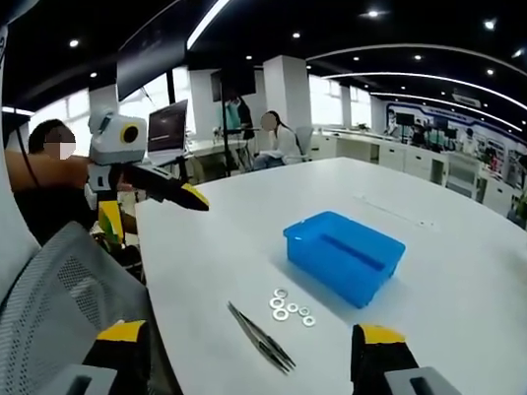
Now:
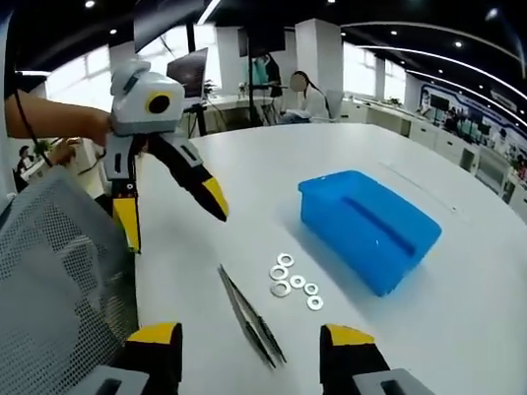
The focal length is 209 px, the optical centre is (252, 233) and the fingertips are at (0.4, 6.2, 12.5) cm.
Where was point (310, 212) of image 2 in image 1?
[295, 252]
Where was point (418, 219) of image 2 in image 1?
[384, 242]
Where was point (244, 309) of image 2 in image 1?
[255, 332]
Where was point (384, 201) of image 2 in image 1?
[355, 233]
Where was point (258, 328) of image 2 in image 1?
[269, 345]
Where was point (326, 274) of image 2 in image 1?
[314, 298]
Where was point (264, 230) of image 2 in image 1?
[258, 270]
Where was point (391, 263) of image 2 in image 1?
[366, 281]
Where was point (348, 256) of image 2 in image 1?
[330, 282]
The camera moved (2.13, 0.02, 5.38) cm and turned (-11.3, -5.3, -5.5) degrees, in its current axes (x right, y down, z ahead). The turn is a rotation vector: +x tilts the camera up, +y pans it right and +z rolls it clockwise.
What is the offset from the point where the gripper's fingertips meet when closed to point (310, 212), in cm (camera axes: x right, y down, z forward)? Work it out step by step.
Match in image 1: (295, 252)
Lens distortion: small
Corrected for the turn = (295, 252) rotated by (11.3, 5.3, 5.5) degrees = (316, 216)
Disparity in x = 316 - 310 = 6 px, too small to triangulate
Depth ≈ 25.1 cm
Right of the camera ≈ 7.2 cm
Down from the camera ≈ -2.6 cm
From the fingertips = (right, down, depth) - fingertips = (7.2, -2.6, 25.1) - (0.4, 6.2, 12.5) = (6.8, -8.8, 12.6) cm
If I closed now, would that point be between the fingertips? no
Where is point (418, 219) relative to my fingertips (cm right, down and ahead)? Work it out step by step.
Match in image 1: (384, 242)
Lens distortion: too large to triangulate
Depth ≈ 20.8 cm
Right of the camera ≈ 21.5 cm
Down from the camera ≈ -1.8 cm
From the fingertips = (right, down, depth) - fingertips = (21.5, -1.8, 20.8) - (0.4, 6.2, 12.5) = (21.1, -8.0, 8.3) cm
If I closed now, would that point be between the fingertips? no
